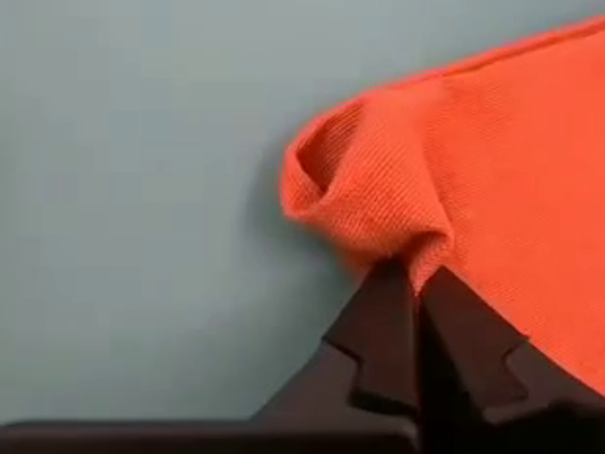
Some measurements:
Of the two, point <380, 366> and point <177, 306>, the one nearest the camera is point <380, 366>.
Between point <42, 392> and point <513, 108>, the object deeper in the scene is point <513, 108>.
The camera is separated from point <206, 139> by thirteen centimetres.
From where the picture was taken, point <294, 233> is about thirteen centimetres away.
Point <237, 128> sits thirteen centimetres from the camera.
The distance of point <513, 108> from point <42, 392> is about eleven centimetres.
